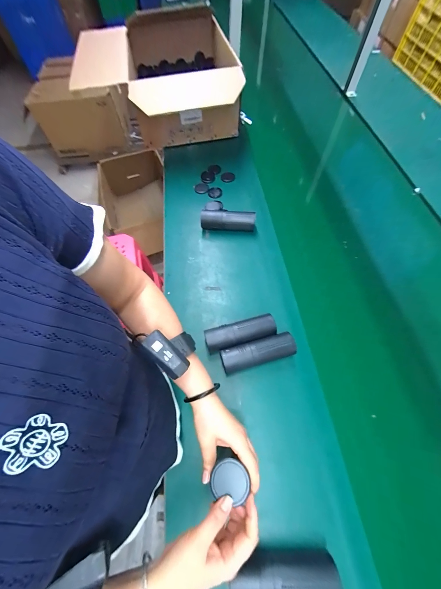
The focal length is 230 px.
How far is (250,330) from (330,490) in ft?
1.03

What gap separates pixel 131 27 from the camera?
1.09m

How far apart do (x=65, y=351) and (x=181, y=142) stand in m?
1.04

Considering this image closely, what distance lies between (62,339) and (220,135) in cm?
105.9

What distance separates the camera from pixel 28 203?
0.582 feet

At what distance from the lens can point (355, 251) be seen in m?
0.70

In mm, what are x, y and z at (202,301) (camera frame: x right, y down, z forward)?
(-50, 21, 622)

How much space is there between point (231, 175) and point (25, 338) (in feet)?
2.93

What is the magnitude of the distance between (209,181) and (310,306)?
56.9 centimetres

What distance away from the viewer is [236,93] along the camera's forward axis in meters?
0.73

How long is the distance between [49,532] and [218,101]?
37.05 inches

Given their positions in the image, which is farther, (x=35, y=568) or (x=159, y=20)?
(x=159, y=20)

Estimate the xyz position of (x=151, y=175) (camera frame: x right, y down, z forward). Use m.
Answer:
(-0.508, -0.853, 1.704)

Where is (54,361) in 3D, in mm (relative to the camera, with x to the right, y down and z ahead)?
(-118, 48, 155)

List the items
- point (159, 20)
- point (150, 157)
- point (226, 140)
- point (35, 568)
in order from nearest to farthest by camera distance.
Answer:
1. point (35, 568)
2. point (226, 140)
3. point (159, 20)
4. point (150, 157)

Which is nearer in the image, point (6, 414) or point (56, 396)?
point (6, 414)

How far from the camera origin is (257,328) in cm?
53.2

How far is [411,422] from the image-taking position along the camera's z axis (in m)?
0.56

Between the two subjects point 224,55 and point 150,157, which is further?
point 150,157

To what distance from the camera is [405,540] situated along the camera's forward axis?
0.46 m

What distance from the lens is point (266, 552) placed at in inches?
14.26

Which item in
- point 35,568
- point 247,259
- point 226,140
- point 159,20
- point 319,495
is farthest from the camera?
point 159,20

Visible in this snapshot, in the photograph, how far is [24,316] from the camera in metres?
0.15
